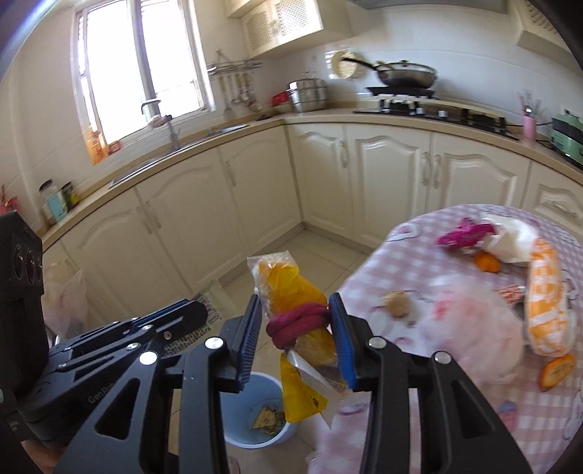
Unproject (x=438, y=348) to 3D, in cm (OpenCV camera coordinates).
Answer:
(11.6, 8.3, 13.9)

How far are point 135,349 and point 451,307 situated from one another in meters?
0.195

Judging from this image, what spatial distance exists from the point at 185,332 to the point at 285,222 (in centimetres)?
131.4

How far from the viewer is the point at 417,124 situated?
64.7 centimetres

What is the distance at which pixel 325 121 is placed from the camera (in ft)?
3.115

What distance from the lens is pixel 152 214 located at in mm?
827

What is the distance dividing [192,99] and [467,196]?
1.836 meters

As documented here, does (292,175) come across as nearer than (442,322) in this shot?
No

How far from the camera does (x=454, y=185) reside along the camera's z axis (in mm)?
664

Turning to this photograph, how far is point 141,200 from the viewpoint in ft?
2.528

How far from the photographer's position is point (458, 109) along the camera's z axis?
67.4 cm

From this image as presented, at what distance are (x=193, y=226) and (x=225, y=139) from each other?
1.449ft

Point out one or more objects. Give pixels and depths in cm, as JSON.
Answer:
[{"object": "pink checked tabletop", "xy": [383, 263], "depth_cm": 23.9}, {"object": "crumpled yellow plastic wrapper", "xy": [282, 287], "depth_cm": 11.1}, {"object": "pale blue plastic bin", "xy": [255, 412], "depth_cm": 62.5}]

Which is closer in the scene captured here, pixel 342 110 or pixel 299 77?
pixel 342 110

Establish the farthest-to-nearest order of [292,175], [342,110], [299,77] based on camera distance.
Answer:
[299,77]
[292,175]
[342,110]

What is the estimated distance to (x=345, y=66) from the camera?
1126 mm

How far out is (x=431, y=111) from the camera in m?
0.694

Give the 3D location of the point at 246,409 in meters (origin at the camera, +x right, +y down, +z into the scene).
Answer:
(-0.167, 0.591, 0.633)
